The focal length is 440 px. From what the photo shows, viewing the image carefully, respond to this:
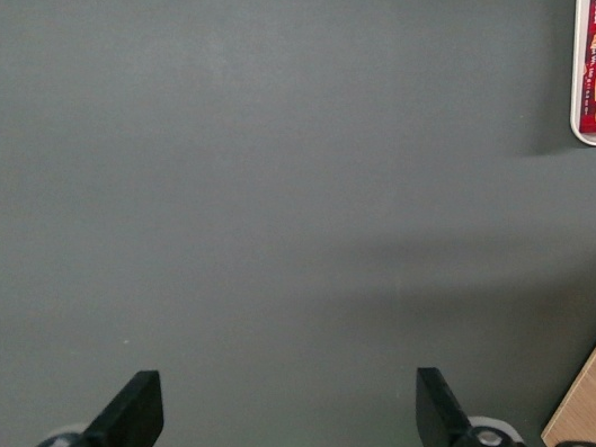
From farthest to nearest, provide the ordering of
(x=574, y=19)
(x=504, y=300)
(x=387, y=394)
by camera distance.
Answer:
1. (x=387, y=394)
2. (x=504, y=300)
3. (x=574, y=19)

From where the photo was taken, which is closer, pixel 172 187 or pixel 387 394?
pixel 172 187

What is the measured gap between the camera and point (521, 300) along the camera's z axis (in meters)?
0.57

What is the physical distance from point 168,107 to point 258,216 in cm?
17.3

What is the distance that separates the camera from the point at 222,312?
0.60 m

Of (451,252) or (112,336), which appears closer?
(451,252)

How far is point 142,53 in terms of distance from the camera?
0.53 meters

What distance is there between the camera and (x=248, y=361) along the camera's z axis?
24.20 inches

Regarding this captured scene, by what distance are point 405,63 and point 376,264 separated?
0.25 metres

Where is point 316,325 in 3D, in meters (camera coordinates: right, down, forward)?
(0.025, 0.141, 0.596)

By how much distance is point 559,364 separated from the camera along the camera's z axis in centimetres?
58.4

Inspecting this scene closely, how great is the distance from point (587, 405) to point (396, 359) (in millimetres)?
250

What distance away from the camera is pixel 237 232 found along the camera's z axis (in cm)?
57.4

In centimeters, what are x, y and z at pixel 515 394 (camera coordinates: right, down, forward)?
(30.9, 24.3, 59.9)

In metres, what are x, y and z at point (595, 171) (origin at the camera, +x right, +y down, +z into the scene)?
(0.370, -0.065, 0.525)

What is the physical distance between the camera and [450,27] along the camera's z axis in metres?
0.50

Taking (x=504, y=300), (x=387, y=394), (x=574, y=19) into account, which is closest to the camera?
(x=574, y=19)

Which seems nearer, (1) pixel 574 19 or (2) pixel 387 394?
(1) pixel 574 19

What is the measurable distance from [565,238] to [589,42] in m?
0.23

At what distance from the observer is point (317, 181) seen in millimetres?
552

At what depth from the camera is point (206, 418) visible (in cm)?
64.0

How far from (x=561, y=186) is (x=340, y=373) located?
0.38 metres

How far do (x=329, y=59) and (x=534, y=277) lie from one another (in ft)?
1.26
